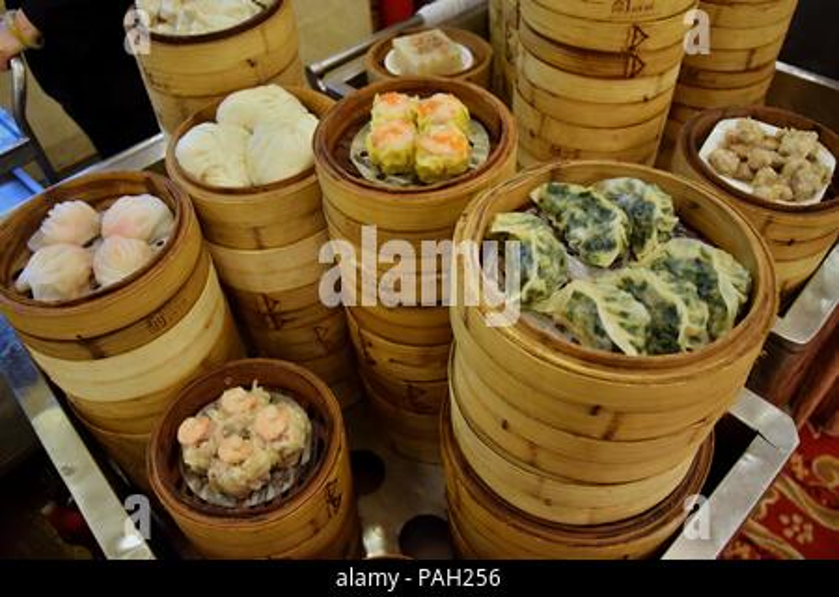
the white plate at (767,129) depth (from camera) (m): 0.92
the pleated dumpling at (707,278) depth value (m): 0.62
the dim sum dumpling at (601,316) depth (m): 0.60
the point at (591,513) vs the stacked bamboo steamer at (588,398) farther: point at (591,513)
